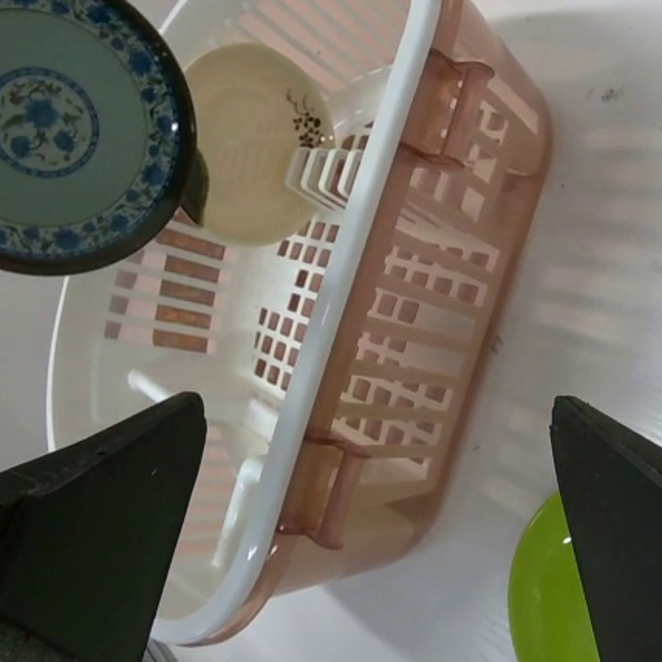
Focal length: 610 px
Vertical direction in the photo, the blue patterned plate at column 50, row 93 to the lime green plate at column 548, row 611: down.
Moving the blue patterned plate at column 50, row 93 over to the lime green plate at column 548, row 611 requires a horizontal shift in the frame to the right.
